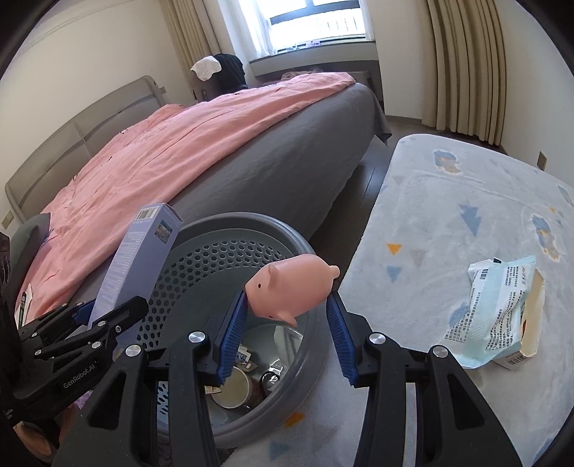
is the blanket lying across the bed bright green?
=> no, the blanket on the bed is pink.
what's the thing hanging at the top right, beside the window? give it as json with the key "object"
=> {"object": "beige curtain"}
how wide would u say the small pink rubber pig toy located at [291, 287] is
(Unit: cm) Answer in JSON.
=> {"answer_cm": 3.2}
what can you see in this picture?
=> there's a pink pig toy held in a black gripper, a round grey basket with some items in it, a bed with a pink blanket, a pale patterned surface with a crumpled packet on it, a window and beige curtains.
What's your best estimate of how long the small pink rubber pig toy located at [291, 287] is? (Unit: cm) Answer in JSON.
=> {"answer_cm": 4.6}
